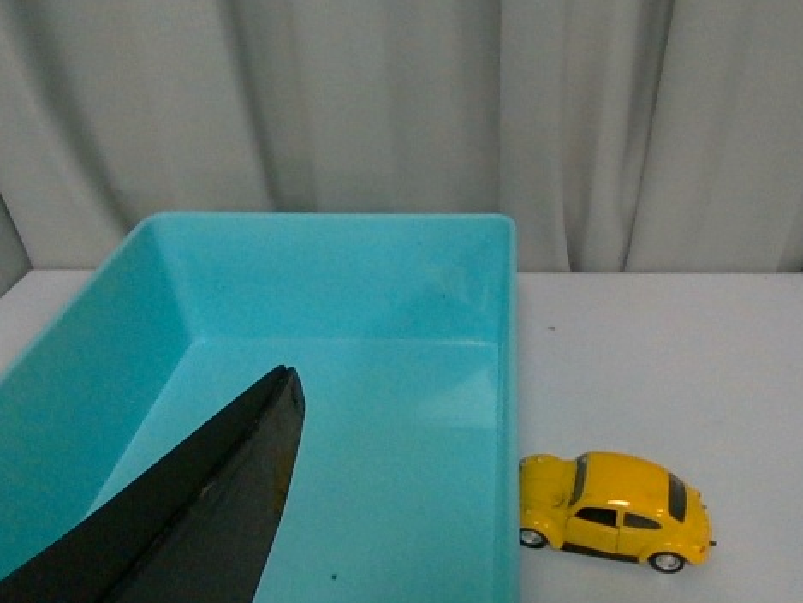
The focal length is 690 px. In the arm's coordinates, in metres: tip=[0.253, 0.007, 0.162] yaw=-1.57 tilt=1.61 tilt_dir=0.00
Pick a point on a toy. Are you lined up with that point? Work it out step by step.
Toy: pixel (613, 509)
Spot straight below the gripper: below the image
Gap right in the image ≈ 0.051 m
Gap up in the image ≈ 0.156 m
Image right, in the arm's axes = (cos(yaw), sin(yaw)) = (cos(-1.57), sin(-1.57)) = (0.001, -1.000)
Image up, in the arm's axes = (-sin(yaw), cos(yaw)) = (1.000, 0.001)
Move = gap right × image right + gap up × image up = 0.051 × (0.001, -1.000) + 0.156 × (1.000, 0.001) = (0.156, -0.051) m
Goal = tip + move = (0.253, 0.007) + (0.156, -0.051) = (0.409, -0.044) m
Length of the move = √(0.156² + (-0.051)²) = 0.164 m
Lined up (within 0.02 m)? 0.164 ≥ 0.02, so no
